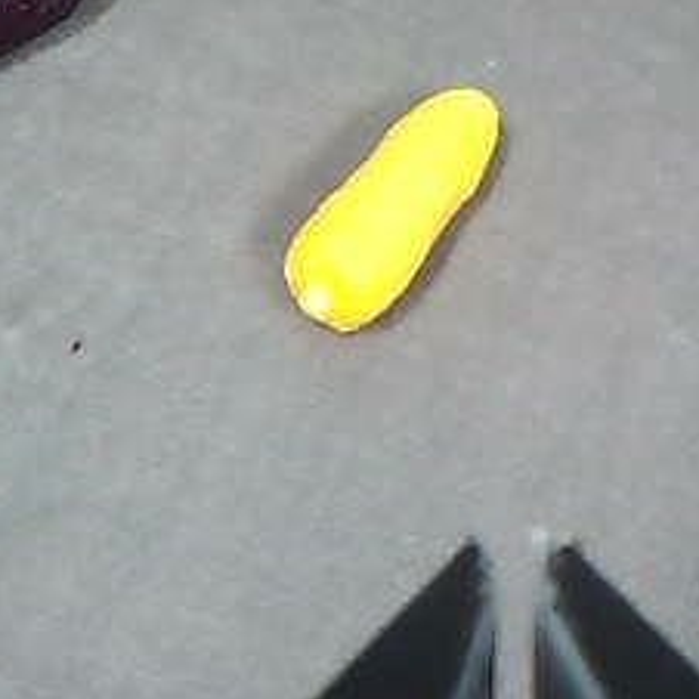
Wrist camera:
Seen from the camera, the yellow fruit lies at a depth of 20.5 inches.
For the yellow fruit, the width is 1.7 inches.
